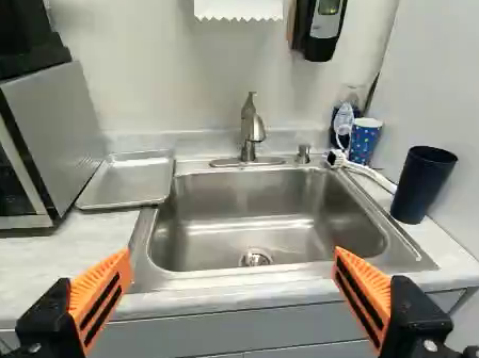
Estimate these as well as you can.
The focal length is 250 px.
[INFO] the dark blue cup seen at column 422, row 183 size along longest axis (cm): 18.1
[INFO] measured depth of the shallow metal tray (cm): 76.0
[INFO] camera range to the blue dotted cup seen at column 364, row 141 (cm): 79.0
[INFO] the blue dotted cup seen at column 364, row 141 width (cm): 8.1
[INFO] measured depth of the microwave (cm): 51.4
[INFO] the blue dotted cup seen at column 364, row 141 measured length (cm): 13.9
